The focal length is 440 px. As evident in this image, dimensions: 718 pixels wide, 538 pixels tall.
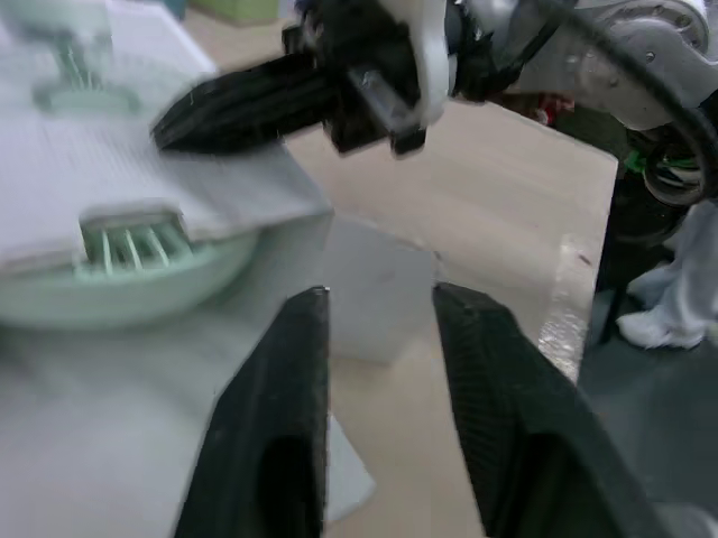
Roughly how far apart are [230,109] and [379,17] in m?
0.068

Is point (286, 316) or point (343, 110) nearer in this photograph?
point (286, 316)

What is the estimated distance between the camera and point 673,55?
197mm

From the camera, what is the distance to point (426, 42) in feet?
0.562

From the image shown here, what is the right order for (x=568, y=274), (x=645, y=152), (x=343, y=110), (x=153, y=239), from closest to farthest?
(x=153, y=239) < (x=343, y=110) < (x=645, y=152) < (x=568, y=274)

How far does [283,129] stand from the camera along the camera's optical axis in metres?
0.185

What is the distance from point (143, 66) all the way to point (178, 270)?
11.5 centimetres

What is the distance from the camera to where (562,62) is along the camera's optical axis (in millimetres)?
213

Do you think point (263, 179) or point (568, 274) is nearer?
point (263, 179)

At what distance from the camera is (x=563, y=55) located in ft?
0.689

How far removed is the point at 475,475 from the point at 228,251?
0.125 metres

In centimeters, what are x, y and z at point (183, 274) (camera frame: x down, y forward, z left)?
(0.3, 16.0, 6.3)

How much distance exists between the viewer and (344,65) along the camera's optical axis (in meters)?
0.170

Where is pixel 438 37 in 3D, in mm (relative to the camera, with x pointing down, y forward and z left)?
(-89, 173, -31)

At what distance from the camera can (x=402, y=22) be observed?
0.559ft

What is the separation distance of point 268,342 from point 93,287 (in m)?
0.102

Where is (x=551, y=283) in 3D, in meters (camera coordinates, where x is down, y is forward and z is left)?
(0.013, 0.360, -0.156)

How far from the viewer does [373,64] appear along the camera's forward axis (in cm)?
17.0

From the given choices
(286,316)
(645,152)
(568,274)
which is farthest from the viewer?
(568,274)

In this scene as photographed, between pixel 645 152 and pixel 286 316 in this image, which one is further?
pixel 645 152

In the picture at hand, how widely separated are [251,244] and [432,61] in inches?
4.02

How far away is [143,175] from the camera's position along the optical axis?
0.167 m

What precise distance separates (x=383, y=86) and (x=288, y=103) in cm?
3.8
